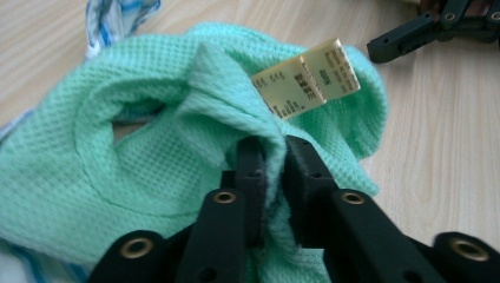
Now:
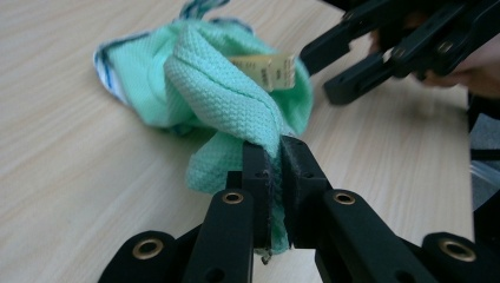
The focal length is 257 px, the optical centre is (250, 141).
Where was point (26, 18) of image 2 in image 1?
out of view
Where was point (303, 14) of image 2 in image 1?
out of view
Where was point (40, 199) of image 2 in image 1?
out of view
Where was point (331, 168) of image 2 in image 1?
hidden
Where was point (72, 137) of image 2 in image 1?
[18, 101]
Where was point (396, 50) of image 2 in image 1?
moved
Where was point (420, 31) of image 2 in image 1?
moved
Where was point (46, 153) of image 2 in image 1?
out of view
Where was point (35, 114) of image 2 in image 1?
out of view
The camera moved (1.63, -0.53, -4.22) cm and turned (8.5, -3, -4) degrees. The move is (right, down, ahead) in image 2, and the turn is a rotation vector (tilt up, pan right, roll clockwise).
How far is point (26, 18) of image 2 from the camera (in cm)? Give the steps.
Same point in image 1: out of view, so can't triangulate
Depth ≈ 22.9 cm
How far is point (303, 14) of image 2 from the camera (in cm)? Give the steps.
Same point in image 1: out of view, so can't triangulate
Depth ≈ 34.1 cm
